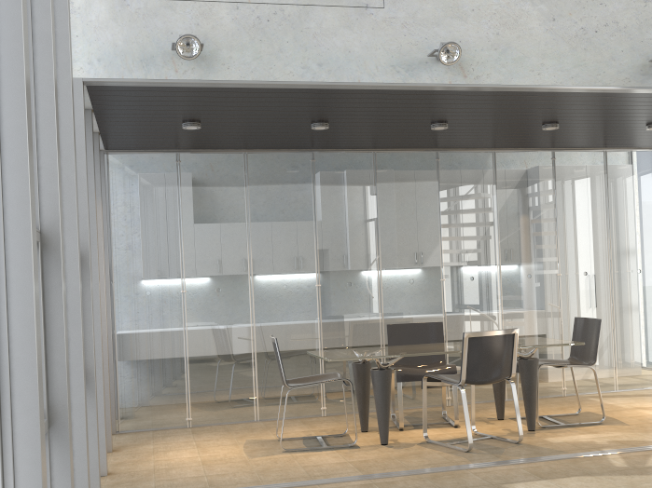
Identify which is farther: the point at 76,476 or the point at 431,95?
the point at 431,95

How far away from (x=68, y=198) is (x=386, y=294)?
4.67 metres

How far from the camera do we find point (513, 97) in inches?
248

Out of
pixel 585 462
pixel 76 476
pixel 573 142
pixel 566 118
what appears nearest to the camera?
pixel 76 476

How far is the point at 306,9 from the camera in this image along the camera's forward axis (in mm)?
5623

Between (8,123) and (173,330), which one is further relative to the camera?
(173,330)

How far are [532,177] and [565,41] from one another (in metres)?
3.02

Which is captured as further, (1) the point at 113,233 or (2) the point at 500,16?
(1) the point at 113,233

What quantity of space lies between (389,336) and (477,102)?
2.52 m

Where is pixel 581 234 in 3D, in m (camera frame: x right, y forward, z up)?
(2.80, 9.00, 0.11)

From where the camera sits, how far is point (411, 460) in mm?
6055

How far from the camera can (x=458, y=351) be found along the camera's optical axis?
674 centimetres

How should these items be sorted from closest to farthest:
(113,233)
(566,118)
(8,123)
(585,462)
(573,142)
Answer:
(8,123)
(585,462)
(566,118)
(113,233)
(573,142)

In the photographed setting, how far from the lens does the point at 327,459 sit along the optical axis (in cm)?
623

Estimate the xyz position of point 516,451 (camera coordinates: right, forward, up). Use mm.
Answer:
(1449, 6199, -1579)

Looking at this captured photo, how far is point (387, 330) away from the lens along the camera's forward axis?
7.90m

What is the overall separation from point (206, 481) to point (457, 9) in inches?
147

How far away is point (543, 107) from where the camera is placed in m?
6.73

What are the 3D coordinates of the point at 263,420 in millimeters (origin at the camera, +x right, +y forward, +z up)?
(-620, 8173, -1757)

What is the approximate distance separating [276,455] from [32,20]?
13.3 feet

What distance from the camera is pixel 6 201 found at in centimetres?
255

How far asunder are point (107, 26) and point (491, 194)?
4.77 metres

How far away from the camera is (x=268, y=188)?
8306 millimetres
